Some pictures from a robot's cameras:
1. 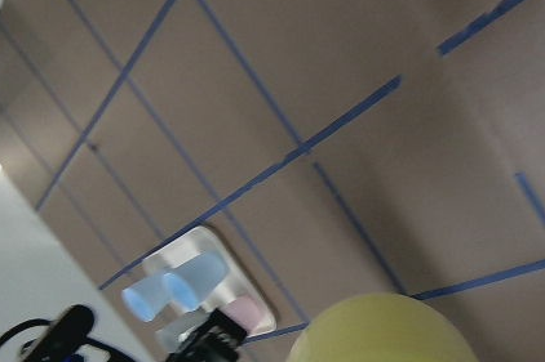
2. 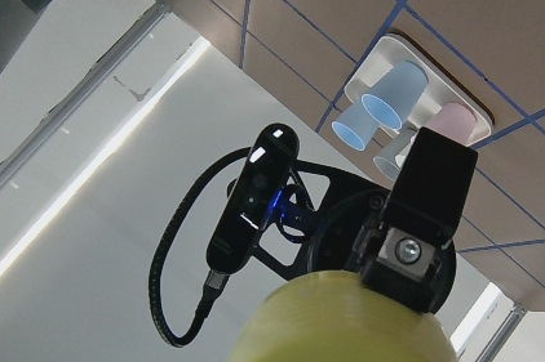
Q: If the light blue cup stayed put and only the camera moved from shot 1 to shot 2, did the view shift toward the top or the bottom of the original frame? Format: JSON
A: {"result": "the bottom"}
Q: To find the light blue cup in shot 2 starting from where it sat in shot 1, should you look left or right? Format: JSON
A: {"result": "right"}
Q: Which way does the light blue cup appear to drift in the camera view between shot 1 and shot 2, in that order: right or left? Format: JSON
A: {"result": "right"}
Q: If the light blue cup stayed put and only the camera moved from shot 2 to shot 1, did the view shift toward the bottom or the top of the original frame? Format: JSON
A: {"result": "the top"}
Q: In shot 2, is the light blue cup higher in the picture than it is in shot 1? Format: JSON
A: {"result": "yes"}
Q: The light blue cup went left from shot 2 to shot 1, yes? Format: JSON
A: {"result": "yes"}
